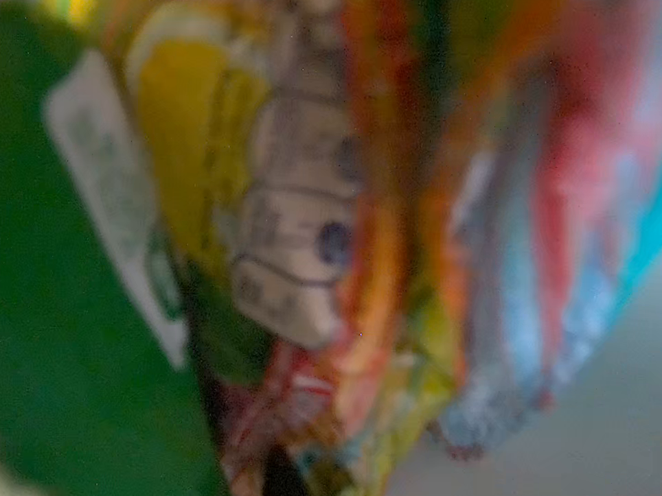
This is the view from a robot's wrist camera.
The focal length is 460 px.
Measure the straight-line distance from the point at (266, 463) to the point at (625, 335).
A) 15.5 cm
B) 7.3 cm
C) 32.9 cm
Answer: B
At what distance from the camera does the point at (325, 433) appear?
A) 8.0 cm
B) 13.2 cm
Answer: A
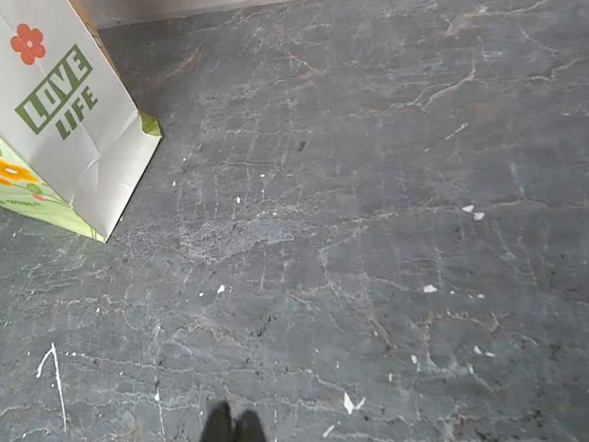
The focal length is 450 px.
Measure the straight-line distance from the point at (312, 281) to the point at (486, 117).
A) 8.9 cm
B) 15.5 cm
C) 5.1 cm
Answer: B
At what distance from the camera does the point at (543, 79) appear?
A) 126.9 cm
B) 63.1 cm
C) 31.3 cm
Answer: C
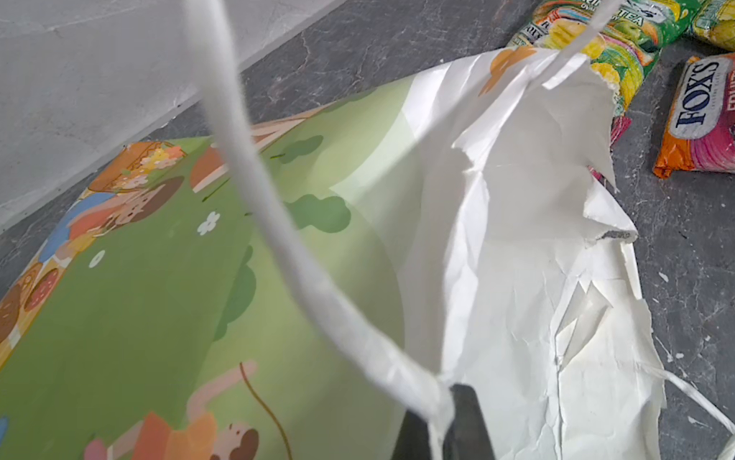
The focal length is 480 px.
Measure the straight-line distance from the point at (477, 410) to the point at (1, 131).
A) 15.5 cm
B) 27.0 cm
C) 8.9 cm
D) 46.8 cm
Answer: D
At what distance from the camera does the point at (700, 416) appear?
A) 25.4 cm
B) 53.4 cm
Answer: A
